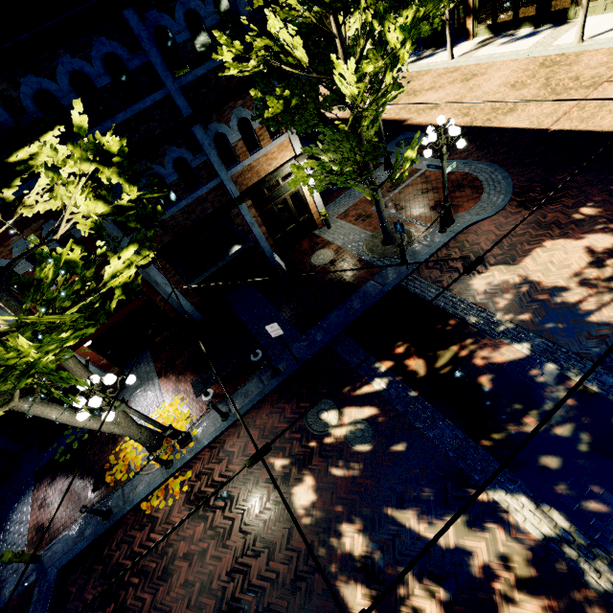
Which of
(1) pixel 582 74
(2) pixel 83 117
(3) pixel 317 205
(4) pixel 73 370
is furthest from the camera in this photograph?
(1) pixel 582 74

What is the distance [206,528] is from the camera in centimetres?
746

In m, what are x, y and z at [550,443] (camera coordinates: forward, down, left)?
(6.09, 2.73, -4.84)

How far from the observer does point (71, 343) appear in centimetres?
428

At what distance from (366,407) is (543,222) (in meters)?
8.21

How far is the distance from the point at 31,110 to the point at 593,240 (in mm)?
15348

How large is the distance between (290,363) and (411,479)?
454 cm

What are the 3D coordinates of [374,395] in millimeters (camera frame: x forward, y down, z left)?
(8102, 2342, -1785)

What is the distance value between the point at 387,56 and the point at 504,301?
6.64 metres

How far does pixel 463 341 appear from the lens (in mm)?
8156

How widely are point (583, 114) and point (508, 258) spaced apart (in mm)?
9020

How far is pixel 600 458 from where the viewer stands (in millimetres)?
5684

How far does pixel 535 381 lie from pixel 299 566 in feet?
21.2

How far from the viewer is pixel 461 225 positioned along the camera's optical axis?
10.8 meters

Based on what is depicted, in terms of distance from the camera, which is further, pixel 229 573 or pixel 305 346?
pixel 305 346

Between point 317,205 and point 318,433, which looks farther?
point 317,205

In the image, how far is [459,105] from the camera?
17.5m

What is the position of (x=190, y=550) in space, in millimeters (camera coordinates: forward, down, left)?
(7277, 5788, 2763)

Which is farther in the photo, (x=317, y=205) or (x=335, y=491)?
(x=317, y=205)

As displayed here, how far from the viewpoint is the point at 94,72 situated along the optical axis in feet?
26.1

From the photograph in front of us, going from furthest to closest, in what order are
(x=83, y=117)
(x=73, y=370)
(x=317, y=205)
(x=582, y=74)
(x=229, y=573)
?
(x=582, y=74) → (x=317, y=205) → (x=73, y=370) → (x=229, y=573) → (x=83, y=117)

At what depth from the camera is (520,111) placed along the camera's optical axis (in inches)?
576

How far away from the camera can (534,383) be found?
6.88m
